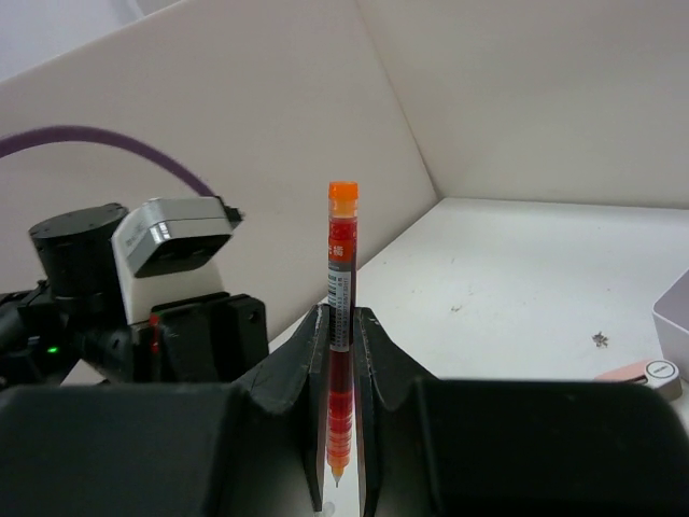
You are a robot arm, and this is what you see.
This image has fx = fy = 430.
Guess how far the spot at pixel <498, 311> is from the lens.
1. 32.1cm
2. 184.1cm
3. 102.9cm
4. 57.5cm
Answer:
4. 57.5cm
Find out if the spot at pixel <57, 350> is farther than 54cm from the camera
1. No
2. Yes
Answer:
1. No
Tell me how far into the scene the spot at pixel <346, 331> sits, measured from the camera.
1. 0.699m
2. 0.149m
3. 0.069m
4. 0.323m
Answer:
2. 0.149m
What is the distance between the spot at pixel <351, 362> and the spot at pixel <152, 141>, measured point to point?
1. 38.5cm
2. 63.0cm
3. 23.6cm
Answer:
2. 63.0cm
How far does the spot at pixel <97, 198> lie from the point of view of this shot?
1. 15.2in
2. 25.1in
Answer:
2. 25.1in
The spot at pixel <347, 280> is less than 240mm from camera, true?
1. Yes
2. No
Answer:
1. Yes
